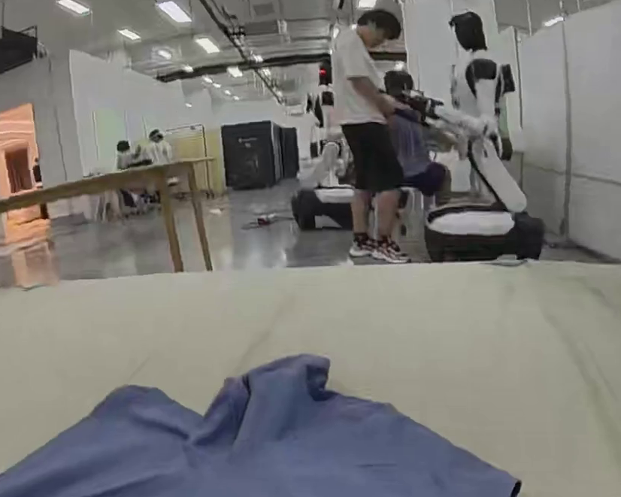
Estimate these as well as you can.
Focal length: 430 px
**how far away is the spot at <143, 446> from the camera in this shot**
It's about 356 millimeters away.

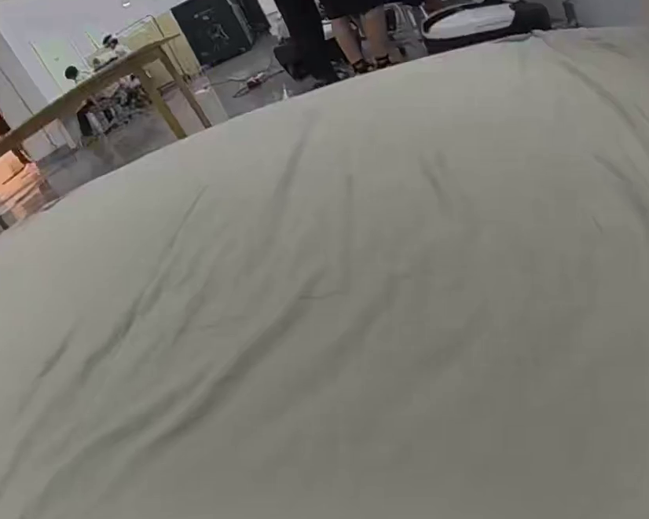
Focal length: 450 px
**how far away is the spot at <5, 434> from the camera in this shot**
It's about 308 millimeters away.

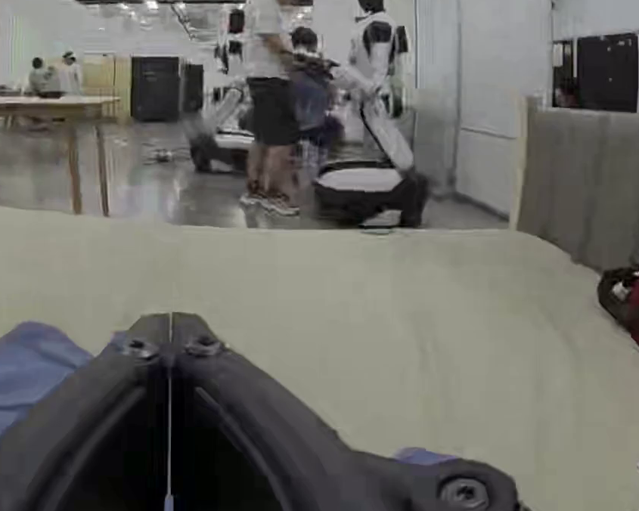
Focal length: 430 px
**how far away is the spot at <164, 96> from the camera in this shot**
It's about 7322 millimeters away.

